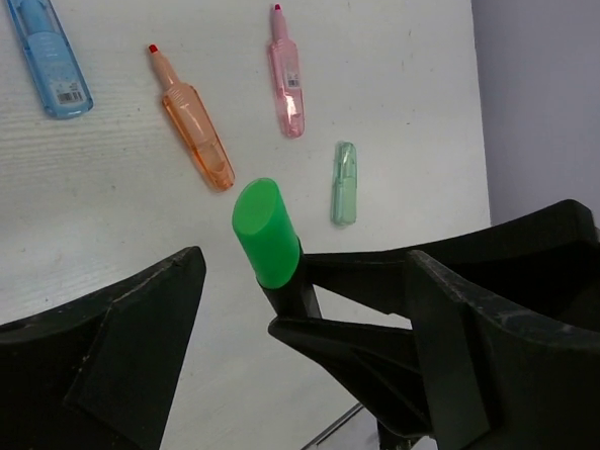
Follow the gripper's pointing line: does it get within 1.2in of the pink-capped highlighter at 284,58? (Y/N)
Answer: N.
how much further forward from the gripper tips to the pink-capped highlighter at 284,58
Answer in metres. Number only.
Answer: 0.245
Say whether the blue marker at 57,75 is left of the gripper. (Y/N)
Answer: Y.
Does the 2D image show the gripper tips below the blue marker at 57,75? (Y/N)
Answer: Y.
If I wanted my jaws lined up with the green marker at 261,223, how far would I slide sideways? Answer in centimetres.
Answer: left by 1.2
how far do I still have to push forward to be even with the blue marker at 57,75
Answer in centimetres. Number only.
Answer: 13.2
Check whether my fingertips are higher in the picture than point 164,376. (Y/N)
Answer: Y.
